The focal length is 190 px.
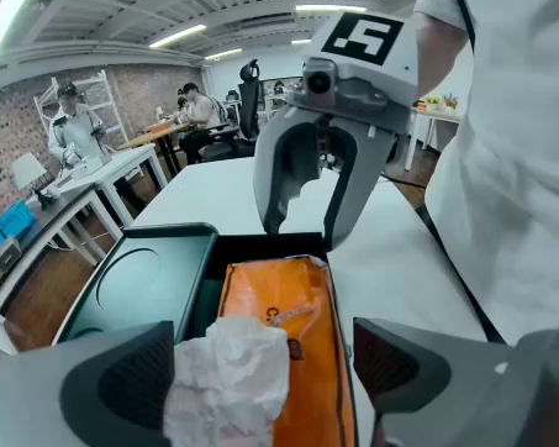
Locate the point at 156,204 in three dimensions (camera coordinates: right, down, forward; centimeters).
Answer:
(-31.0, -5.1, 41.3)

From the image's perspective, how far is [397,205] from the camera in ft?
1.027

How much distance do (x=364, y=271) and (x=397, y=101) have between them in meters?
0.183

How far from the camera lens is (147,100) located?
3.349 m

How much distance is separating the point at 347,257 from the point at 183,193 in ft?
1.346

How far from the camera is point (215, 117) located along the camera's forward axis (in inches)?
86.15

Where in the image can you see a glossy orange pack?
(298, 337)

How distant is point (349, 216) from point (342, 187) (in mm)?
20

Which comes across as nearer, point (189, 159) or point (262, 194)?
point (262, 194)

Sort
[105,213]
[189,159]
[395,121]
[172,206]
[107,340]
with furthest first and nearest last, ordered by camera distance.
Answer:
[189,159] → [105,213] → [172,206] → [395,121] → [107,340]

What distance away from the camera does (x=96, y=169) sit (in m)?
0.968

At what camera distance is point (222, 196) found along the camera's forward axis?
39.8cm

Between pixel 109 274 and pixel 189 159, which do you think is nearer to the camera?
pixel 109 274

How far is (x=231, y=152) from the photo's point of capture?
4.639 feet

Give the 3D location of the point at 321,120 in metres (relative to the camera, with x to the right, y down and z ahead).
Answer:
(0.035, -0.084, 0.141)

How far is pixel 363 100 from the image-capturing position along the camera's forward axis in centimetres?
11.6

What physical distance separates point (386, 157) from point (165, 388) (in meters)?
0.178

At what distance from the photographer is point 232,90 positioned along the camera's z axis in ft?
16.210
